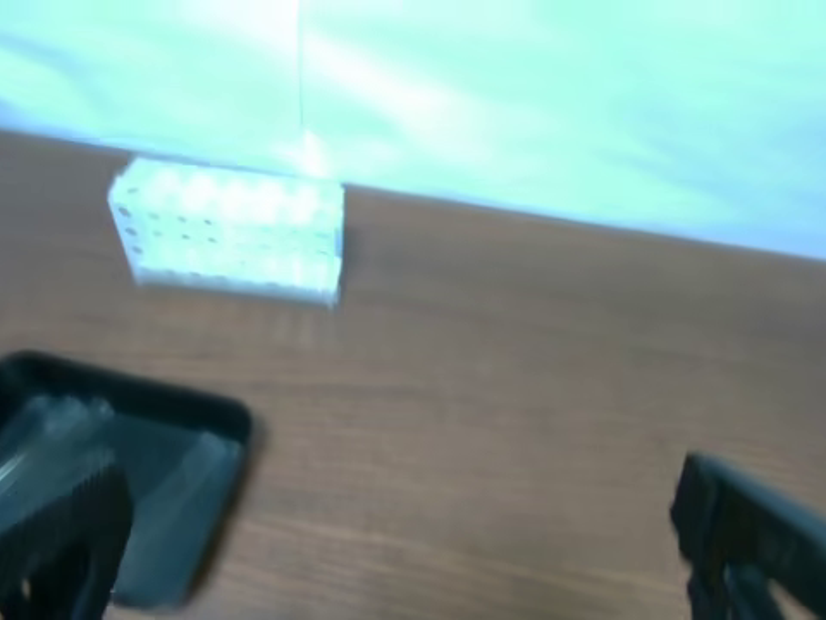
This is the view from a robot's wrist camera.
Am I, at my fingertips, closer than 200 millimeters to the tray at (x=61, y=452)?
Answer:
No.
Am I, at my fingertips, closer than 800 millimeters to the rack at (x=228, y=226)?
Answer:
Yes.
